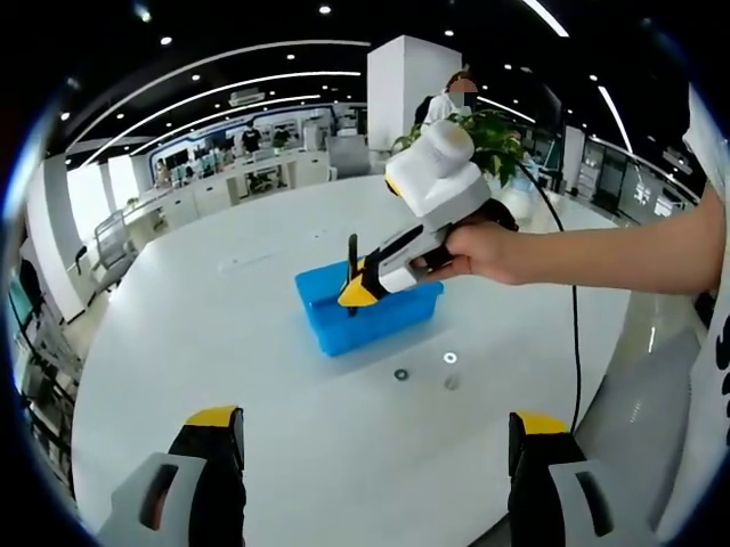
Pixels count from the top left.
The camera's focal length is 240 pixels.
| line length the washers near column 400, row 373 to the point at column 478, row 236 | 17 cm. |
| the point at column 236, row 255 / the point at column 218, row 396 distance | 37 cm. |
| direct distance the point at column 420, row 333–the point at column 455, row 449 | 16 cm. |
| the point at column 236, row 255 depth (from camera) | 49 cm. |
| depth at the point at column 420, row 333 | 31 cm. |
